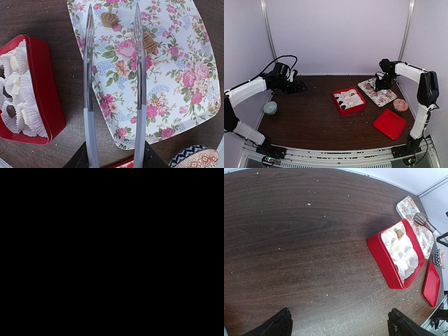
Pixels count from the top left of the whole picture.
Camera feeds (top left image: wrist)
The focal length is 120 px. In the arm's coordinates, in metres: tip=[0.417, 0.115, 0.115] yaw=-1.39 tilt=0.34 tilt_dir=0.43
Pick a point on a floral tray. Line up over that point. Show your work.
Floral tray: pixel (182, 91)
Spot straight below the gripper: (120, 111)
Offset right in the image ≈ 0.105 m
Offset up in the image ≈ 0.031 m
Image right, in the arm's axes = (cos(yaw), sin(yaw)) = (cos(-1.39), sin(-1.39)) = (0.180, -0.984)
Image up, in the arm's axes = (-sin(yaw), cos(yaw)) = (0.984, 0.180)
Move = offset right · image right + offset up · image up = 0.105 · (0.180, -0.984) + 0.031 · (0.984, 0.180) = (0.049, -0.098) m
Target = tip + move = (0.417, 0.115) + (0.049, -0.098) = (0.466, 0.017) m
Distance to move = √(0.049² + (-0.098)²) = 0.110 m
Lined up already (within 0.02 m)? 0.110 ≥ 0.02, so no
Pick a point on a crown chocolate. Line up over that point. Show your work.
Crown chocolate: pixel (109, 19)
Spot straight below the gripper: (120, 111)
Offset right in the image ≈ -0.013 m
Offset up in the image ≈ 0.142 m
Image right, in the arm's axes = (cos(yaw), sin(yaw)) = (cos(-1.39), sin(-1.39)) = (0.180, -0.984)
Image up, in the arm's axes = (-sin(yaw), cos(yaw)) = (0.984, 0.180)
Move = offset right · image right + offset up · image up = -0.013 · (0.180, -0.984) + 0.142 · (0.984, 0.180) = (0.137, 0.038) m
Target = tip + move = (0.417, 0.115) + (0.137, 0.038) = (0.554, 0.153) m
Distance to move = √(0.137² + 0.038²) = 0.142 m
Lined up already (within 0.02 m)? 0.142 ≥ 0.02, so no
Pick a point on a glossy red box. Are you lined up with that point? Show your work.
Glossy red box: pixel (42, 91)
Spot straight below the gripper: (120, 111)
Offset right in the image ≈ -0.115 m
Offset up in the image ≈ 0.039 m
Image right, in the arm's axes = (cos(yaw), sin(yaw)) = (cos(-1.39), sin(-1.39)) = (0.180, -0.984)
Image up, in the arm's axes = (-sin(yaw), cos(yaw)) = (0.984, 0.180)
Move = offset right · image right + offset up · image up = -0.115 · (0.180, -0.984) + 0.039 · (0.984, 0.180) = (0.018, 0.120) m
Target = tip + move = (0.417, 0.115) + (0.018, 0.120) = (0.435, 0.235) m
Distance to move = √(0.018² + 0.120²) = 0.121 m
Lined up (within 0.02 m)? 0.121 ≥ 0.02, so no
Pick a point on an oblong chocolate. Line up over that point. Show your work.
Oblong chocolate: pixel (151, 42)
Spot straight below the gripper: (120, 111)
Offset right in the image ≈ 0.047 m
Offset up in the image ≈ 0.104 m
Image right, in the arm's axes = (cos(yaw), sin(yaw)) = (cos(-1.39), sin(-1.39)) = (0.180, -0.984)
Image up, in the arm's axes = (-sin(yaw), cos(yaw)) = (0.984, 0.180)
Move = offset right · image right + offset up · image up = 0.047 · (0.180, -0.984) + 0.104 · (0.984, 0.180) = (0.111, -0.028) m
Target = tip + move = (0.417, 0.115) + (0.111, -0.028) = (0.528, 0.087) m
Distance to move = √(0.111² + (-0.028)²) = 0.114 m
Lined up already (within 0.02 m)? 0.114 ≥ 0.02, so no
